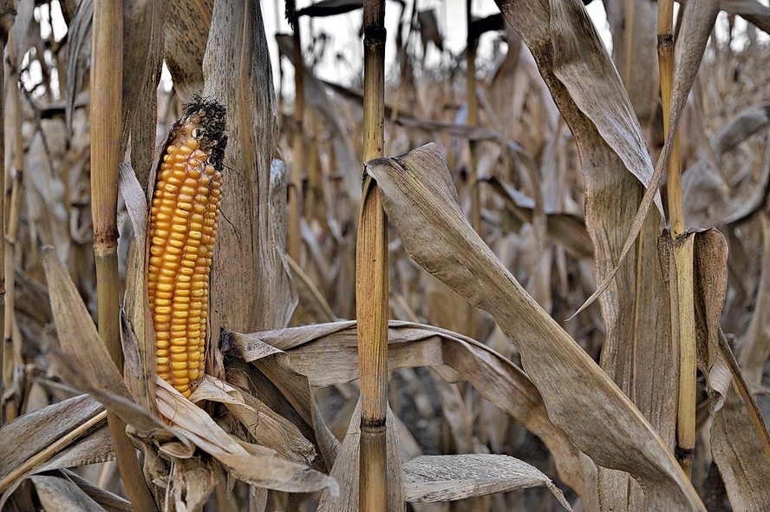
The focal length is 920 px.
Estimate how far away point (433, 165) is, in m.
0.562
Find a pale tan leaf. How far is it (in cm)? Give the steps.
Location: (437, 354)
Edge pixels: (231, 333), (593, 466)
Size in the image = √((593 - 231)² + (466 - 333)²) = 386 px
True size ≈ 28.6 cm
Distance = focal length · true size / size in the image = 920 · 28.6 / 386 = 68.2 cm
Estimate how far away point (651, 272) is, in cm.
65.7
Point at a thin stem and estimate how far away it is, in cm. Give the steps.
Location: (296, 147)
Edge pixels: (295, 259), (298, 18)
Size in the image = √((298 - 295)² + (259 - 18)²) = 241 px
True size ≈ 27.9 cm
Distance = focal length · true size / size in the image = 920 · 27.9 / 241 = 106.5 cm
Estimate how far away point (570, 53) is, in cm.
58.5
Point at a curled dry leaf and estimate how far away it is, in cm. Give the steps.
Location: (237, 449)
Edge pixels: (159, 404), (334, 493)
Size in the image = √((334 - 159)² + (493 - 404)²) = 196 px
True size ≈ 10.5 cm
Distance = focal length · true size / size in the image = 920 · 10.5 / 196 = 49.3 cm
